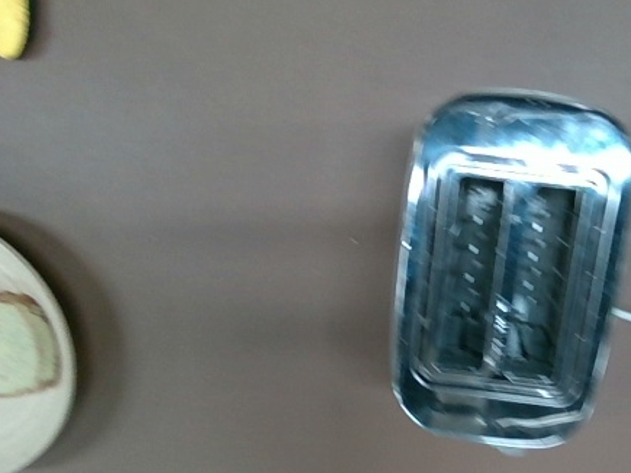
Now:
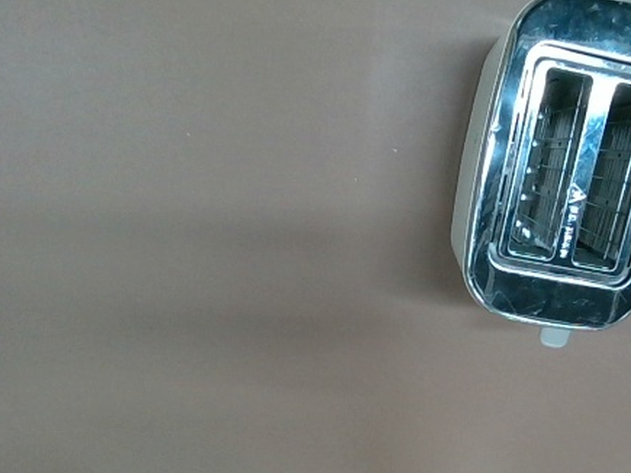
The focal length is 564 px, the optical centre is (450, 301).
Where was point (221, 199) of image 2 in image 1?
[188, 299]
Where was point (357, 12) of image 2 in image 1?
[304, 108]
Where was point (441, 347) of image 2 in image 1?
[417, 438]
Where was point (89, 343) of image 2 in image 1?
[77, 440]
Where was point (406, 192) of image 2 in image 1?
[368, 282]
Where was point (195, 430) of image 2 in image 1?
out of view
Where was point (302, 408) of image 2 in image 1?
out of view
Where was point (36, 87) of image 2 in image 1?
[16, 205]
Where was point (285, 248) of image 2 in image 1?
[252, 344]
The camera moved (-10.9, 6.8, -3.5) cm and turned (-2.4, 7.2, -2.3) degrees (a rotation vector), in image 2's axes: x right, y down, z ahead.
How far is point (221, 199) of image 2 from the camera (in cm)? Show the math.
Match in image 1: (188, 299)
Lens distortion: small
With the camera's turn undone = (188, 299) rotated by (2.4, -7.2, 2.3) degrees = (96, 262)
Disparity in x = 96 - 221 = -125 px
Pixels from centre = 96 - 450 = -354 px
Depth = (focal length * move right - pixels from centre * move ahead) / disparity = (564 * (-10.9) - (-354) * (-3.5)) / (-125) = (-6147.6 - 1239) / (-125) = -7386.6 / (-125) = 59.1 cm
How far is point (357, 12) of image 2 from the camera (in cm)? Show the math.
Match in image 1: (304, 108)
Lens distortion: small
With the camera's turn undone = (304, 108) rotated by (2.4, -7.2, 2.3) degrees = (231, 65)
Disparity in x = 231 - 357 = -126 px
Pixels from centre = 231 - 450 = -219 px
Depth = (focal length * move right - pixels from centre * move ahead) / disparity = (564 * (-10.9) - (-219) * (-3.5)) / (-126) = (-6147.6 - 766.5) / (-126) = -6914.1 / (-126) = 54.9 cm
